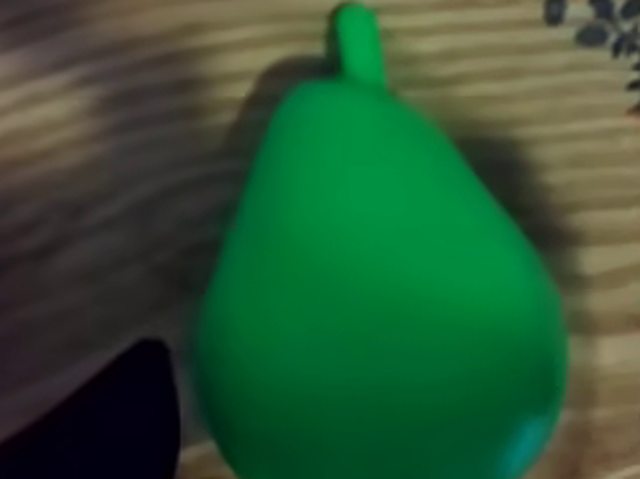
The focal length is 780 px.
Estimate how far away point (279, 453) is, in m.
0.133
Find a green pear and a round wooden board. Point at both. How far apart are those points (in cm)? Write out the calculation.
Green pear: at (374, 341), depth ≈ 12.6 cm
Round wooden board: at (33, 59), depth ≈ 14.4 cm
Difference in the image plane ≈ 8.9 cm
Depth difference = 14.4 - 12.6 = 1.8 cm
Total distance = sqrt(difference in the image plane^2 + depth difference^2) = sqrt(8.9^2 + 1.8^2) = 9.1 cm
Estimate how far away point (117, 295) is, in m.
0.166
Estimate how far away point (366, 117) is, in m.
0.141
